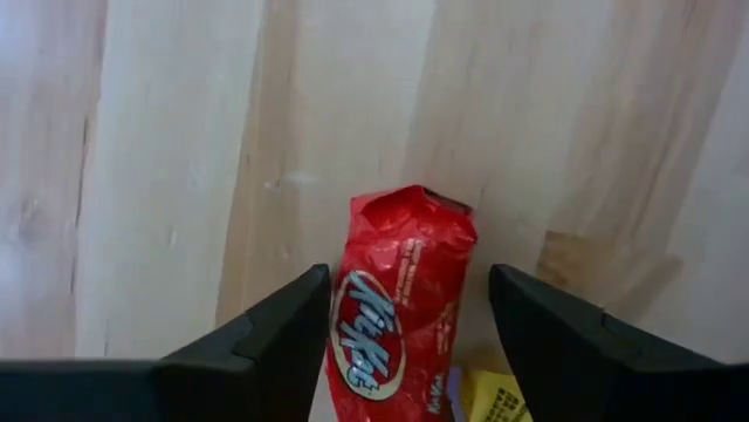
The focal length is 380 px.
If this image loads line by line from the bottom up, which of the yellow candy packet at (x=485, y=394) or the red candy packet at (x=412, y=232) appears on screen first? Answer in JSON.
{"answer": "the yellow candy packet"}
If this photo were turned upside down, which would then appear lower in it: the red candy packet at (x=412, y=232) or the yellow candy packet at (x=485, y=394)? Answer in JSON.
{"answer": "the red candy packet"}
